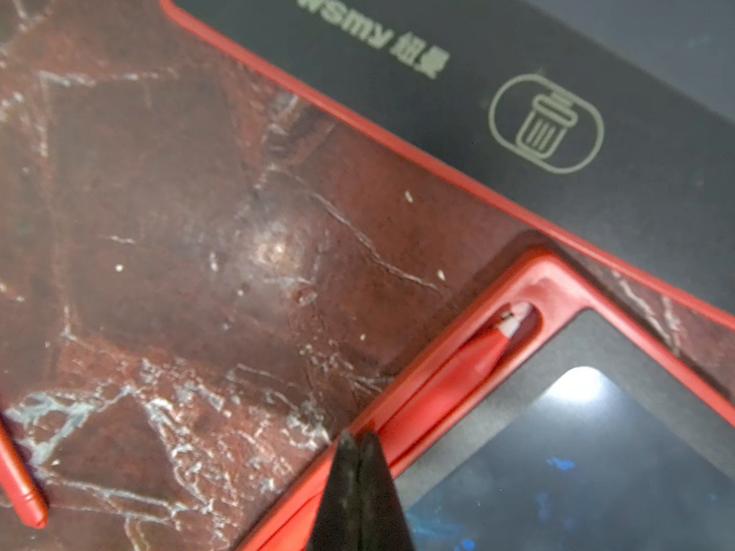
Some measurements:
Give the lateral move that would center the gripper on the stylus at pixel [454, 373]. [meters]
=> right by 0.022 metres
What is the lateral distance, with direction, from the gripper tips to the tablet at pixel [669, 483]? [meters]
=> right by 0.074 metres
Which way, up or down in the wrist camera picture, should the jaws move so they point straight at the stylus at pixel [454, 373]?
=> up
